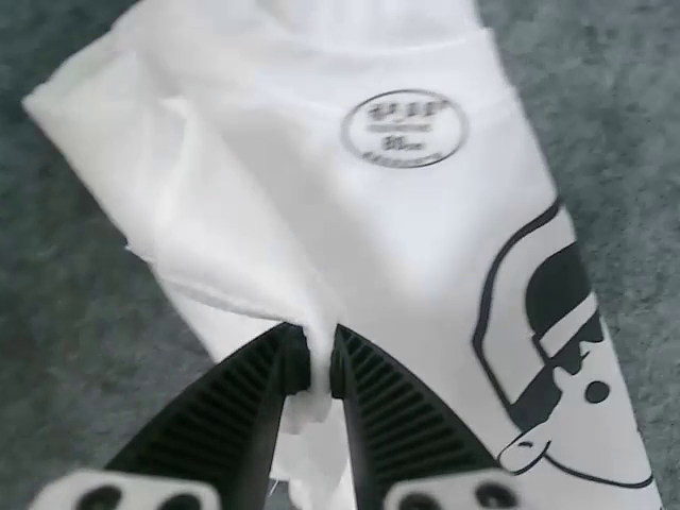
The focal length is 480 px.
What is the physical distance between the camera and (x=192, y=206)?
0.457 feet

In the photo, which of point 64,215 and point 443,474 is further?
point 64,215

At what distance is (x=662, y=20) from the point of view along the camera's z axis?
6.10 inches

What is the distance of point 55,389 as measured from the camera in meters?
0.168

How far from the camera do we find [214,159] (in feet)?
0.451

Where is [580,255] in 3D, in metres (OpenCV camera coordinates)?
(0.082, 0.000, 0.172)

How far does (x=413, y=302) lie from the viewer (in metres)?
0.158

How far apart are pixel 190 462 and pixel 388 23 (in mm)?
120

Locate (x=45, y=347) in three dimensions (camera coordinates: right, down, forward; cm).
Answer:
(-10.4, 3.1, 16.4)

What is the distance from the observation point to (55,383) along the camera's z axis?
0.549ft

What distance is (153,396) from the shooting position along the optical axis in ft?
0.566

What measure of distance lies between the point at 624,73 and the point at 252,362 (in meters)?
0.149

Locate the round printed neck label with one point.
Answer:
(404, 128)

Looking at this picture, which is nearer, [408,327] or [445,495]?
[445,495]

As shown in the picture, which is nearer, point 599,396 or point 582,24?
point 582,24

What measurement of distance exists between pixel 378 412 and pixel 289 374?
28mm

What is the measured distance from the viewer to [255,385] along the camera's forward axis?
10.3cm

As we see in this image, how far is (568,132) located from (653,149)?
3.3cm
